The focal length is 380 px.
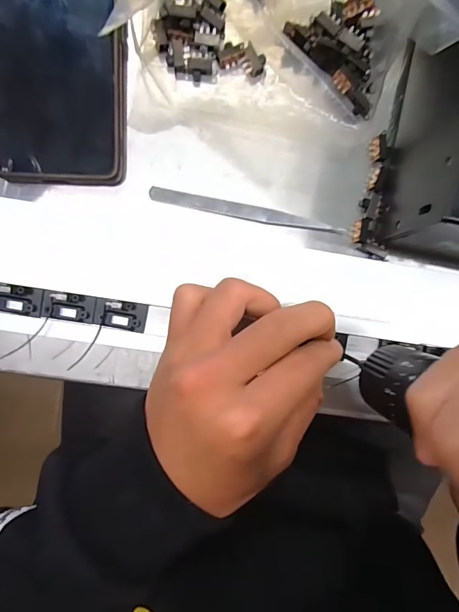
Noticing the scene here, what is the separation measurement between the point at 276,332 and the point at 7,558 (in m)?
0.179

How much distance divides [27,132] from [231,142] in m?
0.125

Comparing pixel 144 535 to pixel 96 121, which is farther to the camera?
pixel 96 121

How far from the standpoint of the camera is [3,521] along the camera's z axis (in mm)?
204

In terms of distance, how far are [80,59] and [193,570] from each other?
0.314m

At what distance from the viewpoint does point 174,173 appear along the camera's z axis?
0.252 meters

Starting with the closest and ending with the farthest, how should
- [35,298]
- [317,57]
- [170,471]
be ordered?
[170,471] < [35,298] < [317,57]

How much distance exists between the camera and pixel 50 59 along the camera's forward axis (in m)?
0.234

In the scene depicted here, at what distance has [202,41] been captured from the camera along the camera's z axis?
0.244 m

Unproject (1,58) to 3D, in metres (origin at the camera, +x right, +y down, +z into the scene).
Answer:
(-0.136, -0.148, 0.231)

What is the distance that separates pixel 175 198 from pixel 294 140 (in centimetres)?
8.8

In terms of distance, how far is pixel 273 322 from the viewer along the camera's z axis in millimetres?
178

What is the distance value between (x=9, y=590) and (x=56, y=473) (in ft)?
0.188

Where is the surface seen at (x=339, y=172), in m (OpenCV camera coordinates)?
(0.075, -0.090, 0.257)

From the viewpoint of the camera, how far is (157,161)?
25.1cm

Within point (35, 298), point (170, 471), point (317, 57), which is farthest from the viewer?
point (317, 57)

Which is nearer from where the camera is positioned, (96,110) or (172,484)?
(172,484)

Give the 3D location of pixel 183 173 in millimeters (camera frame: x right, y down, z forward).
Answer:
(-31, -87, 253)

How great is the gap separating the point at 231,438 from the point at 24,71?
246mm

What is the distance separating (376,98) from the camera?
247 mm

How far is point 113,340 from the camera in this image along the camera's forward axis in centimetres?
24.2

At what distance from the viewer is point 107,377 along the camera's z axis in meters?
0.253
